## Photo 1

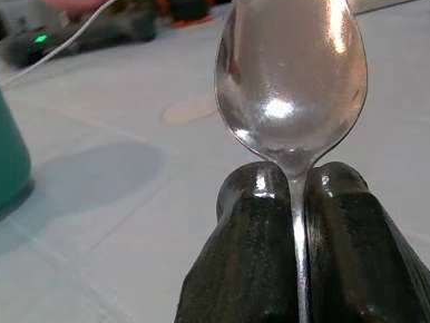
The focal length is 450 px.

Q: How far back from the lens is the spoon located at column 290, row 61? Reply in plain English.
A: 113 millimetres or so.
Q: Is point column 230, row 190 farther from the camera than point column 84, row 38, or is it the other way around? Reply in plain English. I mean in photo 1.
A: Point column 84, row 38 is deeper.
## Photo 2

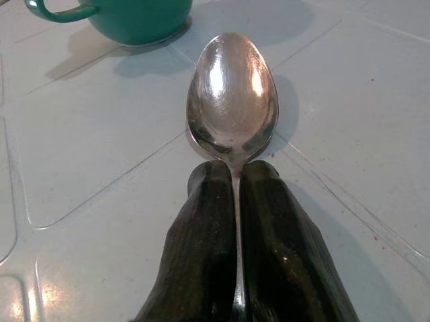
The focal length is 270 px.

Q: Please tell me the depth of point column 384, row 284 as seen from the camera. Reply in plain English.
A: I'd estimate 76 millimetres.
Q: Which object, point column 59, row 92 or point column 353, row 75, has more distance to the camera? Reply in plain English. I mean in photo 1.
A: Farther: point column 59, row 92
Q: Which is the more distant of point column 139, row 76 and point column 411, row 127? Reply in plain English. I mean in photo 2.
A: That would be point column 139, row 76.
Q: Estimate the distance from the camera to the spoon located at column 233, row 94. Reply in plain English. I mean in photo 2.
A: That's 120 millimetres.
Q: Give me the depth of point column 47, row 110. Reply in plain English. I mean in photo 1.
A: Depth: 421 millimetres.
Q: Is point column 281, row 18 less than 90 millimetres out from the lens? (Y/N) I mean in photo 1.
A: N.
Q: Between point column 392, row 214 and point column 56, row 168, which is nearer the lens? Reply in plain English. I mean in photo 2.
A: Point column 392, row 214 is closer to the camera.
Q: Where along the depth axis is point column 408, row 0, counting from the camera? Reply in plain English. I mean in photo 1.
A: Roughly 493 millimetres from the viewpoint.
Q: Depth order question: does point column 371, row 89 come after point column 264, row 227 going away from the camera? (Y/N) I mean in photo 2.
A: Y.
